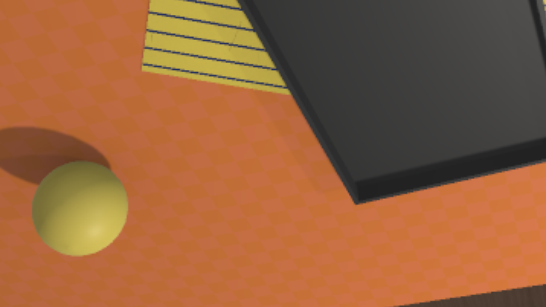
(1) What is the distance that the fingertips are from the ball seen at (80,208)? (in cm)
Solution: 24.2
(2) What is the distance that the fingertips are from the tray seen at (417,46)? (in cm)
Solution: 19.7
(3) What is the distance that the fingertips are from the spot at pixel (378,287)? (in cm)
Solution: 33.7
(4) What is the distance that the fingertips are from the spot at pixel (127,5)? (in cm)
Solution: 20.1
